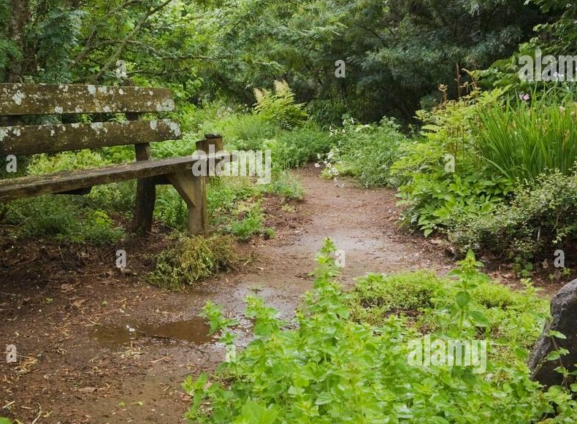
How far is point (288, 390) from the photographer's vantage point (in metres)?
1.80

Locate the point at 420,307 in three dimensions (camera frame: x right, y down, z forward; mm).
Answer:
(846, 620, 3893)

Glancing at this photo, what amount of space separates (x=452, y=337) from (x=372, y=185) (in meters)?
6.74

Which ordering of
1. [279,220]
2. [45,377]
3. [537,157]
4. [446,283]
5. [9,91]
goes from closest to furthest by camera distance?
[45,377] → [446,283] → [9,91] → [537,157] → [279,220]

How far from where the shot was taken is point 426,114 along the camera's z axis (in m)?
7.42

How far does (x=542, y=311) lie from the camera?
3.37m

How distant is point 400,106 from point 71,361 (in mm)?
10935

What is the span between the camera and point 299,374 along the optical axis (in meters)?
1.87

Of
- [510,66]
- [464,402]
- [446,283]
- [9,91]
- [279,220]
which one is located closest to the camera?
[464,402]

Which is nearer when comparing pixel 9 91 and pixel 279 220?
pixel 9 91

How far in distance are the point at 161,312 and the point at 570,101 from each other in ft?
15.3

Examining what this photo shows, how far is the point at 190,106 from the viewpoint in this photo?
353 inches

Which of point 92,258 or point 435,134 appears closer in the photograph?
point 92,258

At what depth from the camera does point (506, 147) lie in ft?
19.0

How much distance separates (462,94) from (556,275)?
7.24 metres

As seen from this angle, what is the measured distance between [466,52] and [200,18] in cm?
505

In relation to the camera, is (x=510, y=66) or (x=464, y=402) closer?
(x=464, y=402)

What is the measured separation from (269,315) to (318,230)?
169 inches

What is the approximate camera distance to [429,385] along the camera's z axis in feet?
6.12

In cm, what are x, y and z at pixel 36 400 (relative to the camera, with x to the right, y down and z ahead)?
(-122, 91, 272)

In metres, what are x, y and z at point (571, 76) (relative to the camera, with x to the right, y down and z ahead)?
(3.38, -1.63, 7.31)

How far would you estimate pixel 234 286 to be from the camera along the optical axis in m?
4.52

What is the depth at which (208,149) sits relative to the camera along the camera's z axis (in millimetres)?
5628
